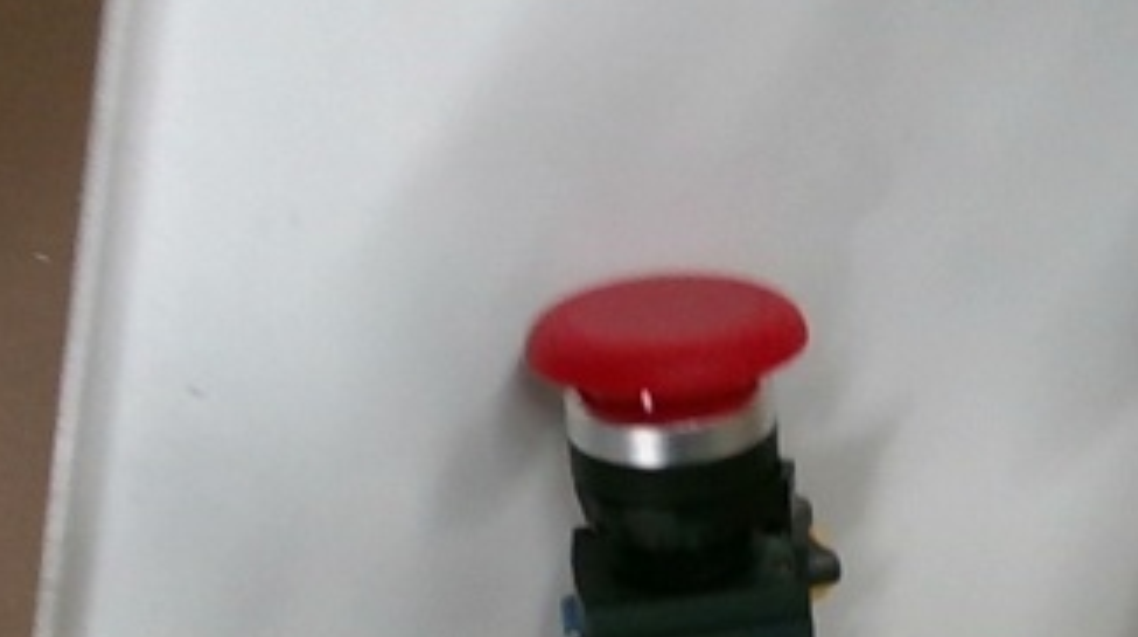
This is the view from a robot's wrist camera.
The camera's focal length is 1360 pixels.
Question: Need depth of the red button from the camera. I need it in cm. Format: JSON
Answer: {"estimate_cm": 19.4}

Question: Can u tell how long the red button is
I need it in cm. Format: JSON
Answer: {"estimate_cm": 4.1}

